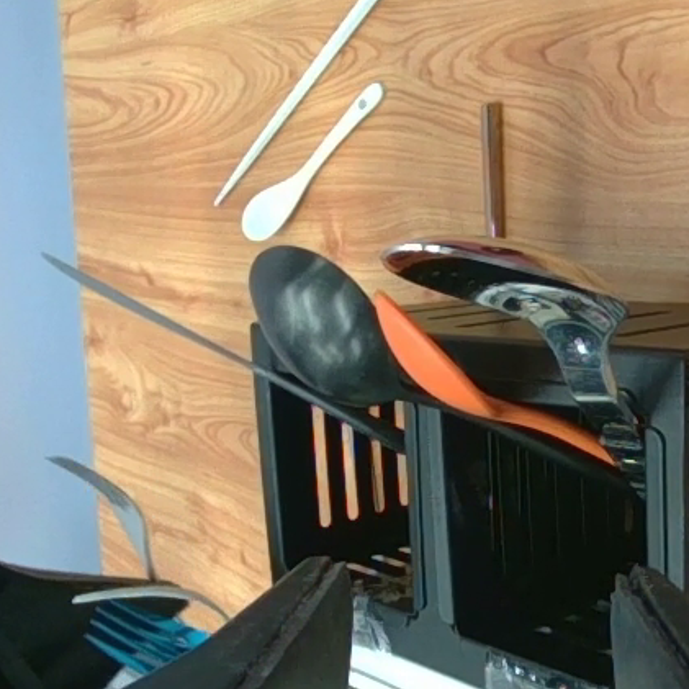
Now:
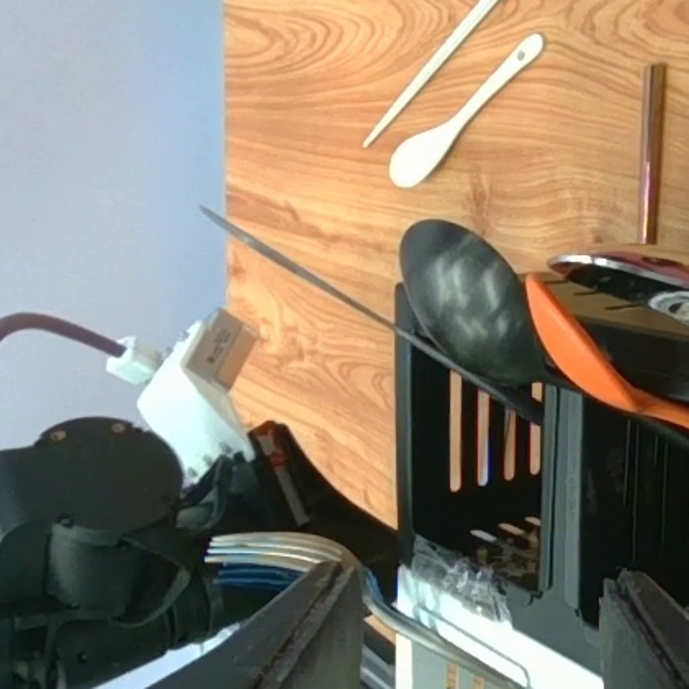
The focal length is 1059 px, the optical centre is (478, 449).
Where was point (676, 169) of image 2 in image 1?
[519, 201]
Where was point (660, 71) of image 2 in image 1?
[496, 109]
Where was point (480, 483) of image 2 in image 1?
[350, 518]
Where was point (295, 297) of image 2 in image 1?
[156, 361]
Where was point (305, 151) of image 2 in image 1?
[156, 214]
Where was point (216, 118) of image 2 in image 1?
[63, 190]
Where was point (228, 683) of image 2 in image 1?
on the gripper
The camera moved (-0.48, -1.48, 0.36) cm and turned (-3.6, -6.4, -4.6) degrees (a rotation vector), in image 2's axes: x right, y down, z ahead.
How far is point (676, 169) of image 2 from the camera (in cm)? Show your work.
Same point in image 1: (519, 201)
Lens distortion: small
With the camera's turn undone = (519, 201) rotated by (3.6, 6.4, 4.6) degrees = (663, 135)
Disparity in y = 135 - 169 = -34 px
Pixels from centre = 135 - 449 = -314 px
Depth = (focal length × move down - pixels from centre × move ahead) / disparity = (1059 × (-1.48) - (-314) × 0.36) / (-34) = (-1567.32 - (-113.04)) / (-34) = -1454.28 / (-34) = 42.8 cm
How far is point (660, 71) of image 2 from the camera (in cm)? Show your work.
Same point in image 1: (496, 109)
Lens distortion: small
With the camera's turn undone = (496, 109) rotated by (3.6, 6.4, 4.6) degrees = (648, 38)
Disparity in y = 38 - 71 = -33 px
Pixels from centre = 38 - 449 = -411 px
Depth = (focal length × move down - pixels from centre × move ahead) / disparity = (1059 × (-1.48) - (-411) × 0.36) / (-33) = (-1567.32 - (-147.96)) / (-33) = -1419.36 / (-33) = 43.0 cm
